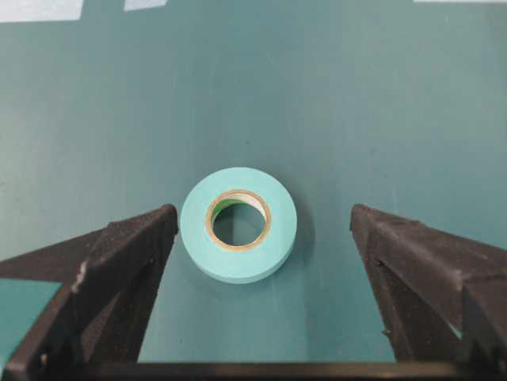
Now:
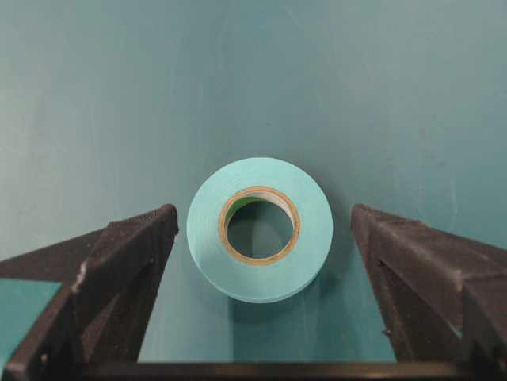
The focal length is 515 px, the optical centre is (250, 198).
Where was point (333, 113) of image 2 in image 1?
[298, 133]
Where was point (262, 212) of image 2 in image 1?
[241, 211]
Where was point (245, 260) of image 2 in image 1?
[227, 247]
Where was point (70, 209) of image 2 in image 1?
[83, 208]
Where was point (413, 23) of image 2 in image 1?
[363, 63]
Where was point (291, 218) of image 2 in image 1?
[264, 215]
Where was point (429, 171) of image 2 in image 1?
[375, 179]
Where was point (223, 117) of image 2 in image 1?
[210, 136]
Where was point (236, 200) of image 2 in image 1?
[220, 200]
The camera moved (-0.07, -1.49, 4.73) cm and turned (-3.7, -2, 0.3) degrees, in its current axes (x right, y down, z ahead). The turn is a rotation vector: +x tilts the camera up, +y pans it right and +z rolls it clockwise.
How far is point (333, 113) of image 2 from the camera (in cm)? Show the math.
In image 1: (298, 133)
Lens distortion: small
With the camera's turn undone = (298, 133) rotated by (3.7, 2, -0.3) degrees = (316, 98)
Disparity in x = 316 − 333 = -17 px
Pixels from centre = 316 − 250 = 66 px
Depth = (focal length × move right − pixels from centre × move ahead) ÷ disparity = (515 × (-0.07) − 66 × 4.73) ÷ (-17) = (-36.05 − 312.18) ÷ (-17) = -348.23 ÷ (-17) = 20.5 cm
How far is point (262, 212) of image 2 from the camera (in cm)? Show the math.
In image 1: (241, 211)
Lens distortion: small
With the camera's turn undone = (241, 211) rotated by (3.7, 2, -0.3) degrees = (259, 178)
Disparity in y = 178 − 212 = -34 px
Pixels from centre = 178 − 198 = -20 px
Depth = (focal length × move down − pixels from centre × move ahead) ÷ disparity = (515 × (-1.49) − (-20) × 4.73) ÷ (-34) = (-767.35 − (-94.6)) ÷ (-34) = -672.75 ÷ (-34) = 19.8 cm
